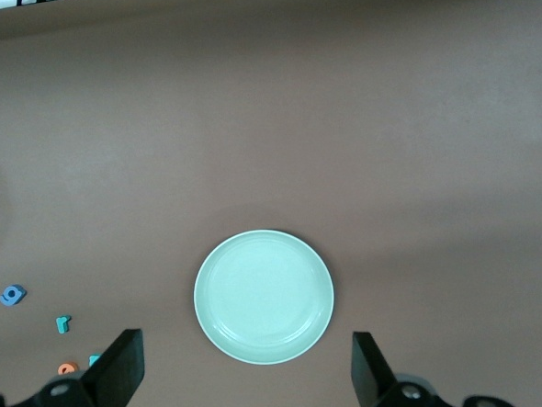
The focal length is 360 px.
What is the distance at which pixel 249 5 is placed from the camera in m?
0.489

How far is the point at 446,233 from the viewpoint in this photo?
0.511 m

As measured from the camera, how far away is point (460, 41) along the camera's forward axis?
0.487 metres

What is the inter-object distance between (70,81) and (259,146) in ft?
0.928

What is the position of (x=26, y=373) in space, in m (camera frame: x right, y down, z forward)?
(-0.381, 0.265, 0.546)

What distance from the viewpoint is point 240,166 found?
0.509 m

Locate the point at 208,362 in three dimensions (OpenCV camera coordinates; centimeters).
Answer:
(-9.5, 24.3, 53.8)

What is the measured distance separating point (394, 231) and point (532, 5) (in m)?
0.357

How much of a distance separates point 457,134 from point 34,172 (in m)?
0.609

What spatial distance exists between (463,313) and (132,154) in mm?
539

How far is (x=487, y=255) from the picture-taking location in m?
0.513

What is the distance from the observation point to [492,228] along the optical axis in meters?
0.509

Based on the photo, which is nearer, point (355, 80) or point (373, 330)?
point (355, 80)

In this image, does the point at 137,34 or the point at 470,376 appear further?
the point at 470,376

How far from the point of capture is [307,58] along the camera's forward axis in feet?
1.619

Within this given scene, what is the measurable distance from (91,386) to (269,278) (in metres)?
0.413

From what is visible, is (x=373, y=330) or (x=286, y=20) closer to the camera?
(x=286, y=20)

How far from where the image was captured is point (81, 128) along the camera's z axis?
1.670 ft

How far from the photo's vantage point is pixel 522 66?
488 mm

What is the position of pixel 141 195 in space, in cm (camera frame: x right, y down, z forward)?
(-18.7, -1.2, 51.6)

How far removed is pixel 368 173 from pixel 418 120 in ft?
0.328
